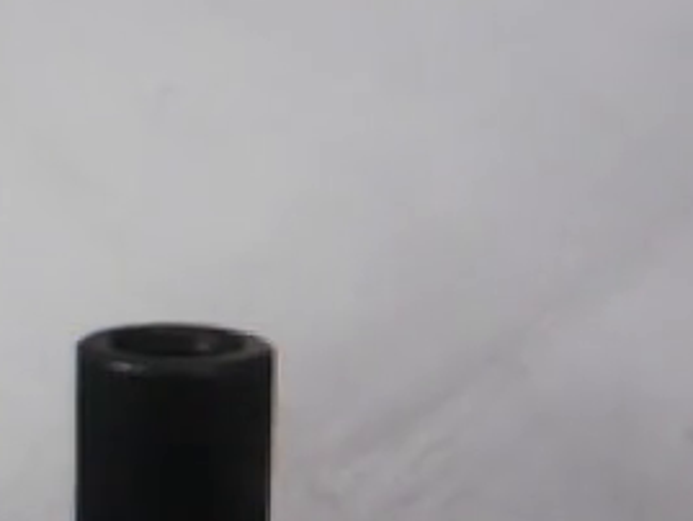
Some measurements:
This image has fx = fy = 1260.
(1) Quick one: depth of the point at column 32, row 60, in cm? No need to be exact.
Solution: 62
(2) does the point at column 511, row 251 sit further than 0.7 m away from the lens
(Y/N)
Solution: N
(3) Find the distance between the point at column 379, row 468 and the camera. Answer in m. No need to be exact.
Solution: 0.44
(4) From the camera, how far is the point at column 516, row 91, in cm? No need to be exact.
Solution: 50
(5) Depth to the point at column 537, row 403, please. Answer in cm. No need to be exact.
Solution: 43
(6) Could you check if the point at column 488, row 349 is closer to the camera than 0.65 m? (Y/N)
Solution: Y
